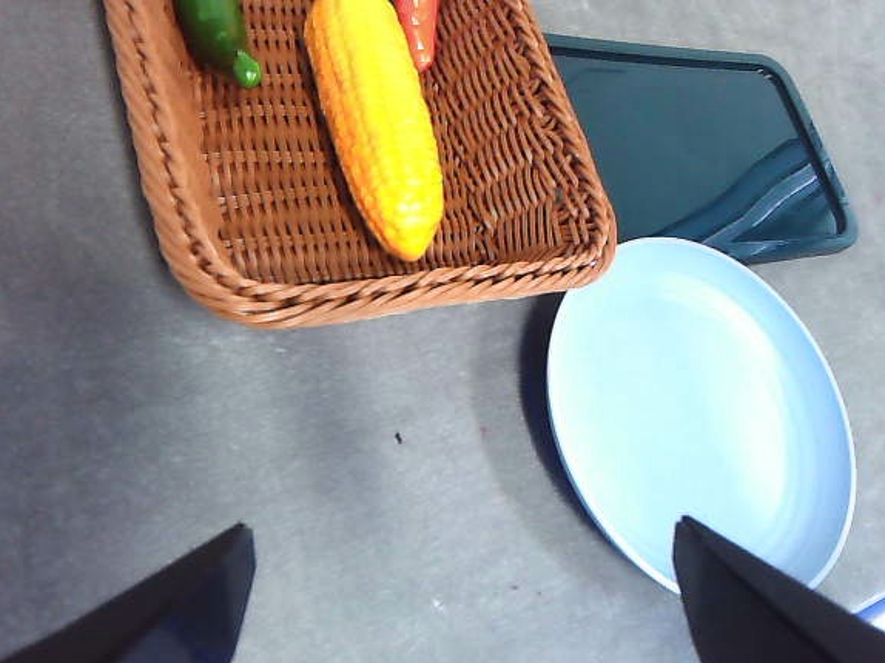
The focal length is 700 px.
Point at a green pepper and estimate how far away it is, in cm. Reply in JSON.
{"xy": [216, 34], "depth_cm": 30.6}
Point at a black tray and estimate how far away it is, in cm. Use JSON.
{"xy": [702, 141], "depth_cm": 48.5}
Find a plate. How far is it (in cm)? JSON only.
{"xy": [702, 401], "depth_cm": 40.1}
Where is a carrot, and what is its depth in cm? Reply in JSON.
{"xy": [418, 25], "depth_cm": 36.5}
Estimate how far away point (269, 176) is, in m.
0.324
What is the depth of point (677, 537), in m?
0.119
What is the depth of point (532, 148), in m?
0.348
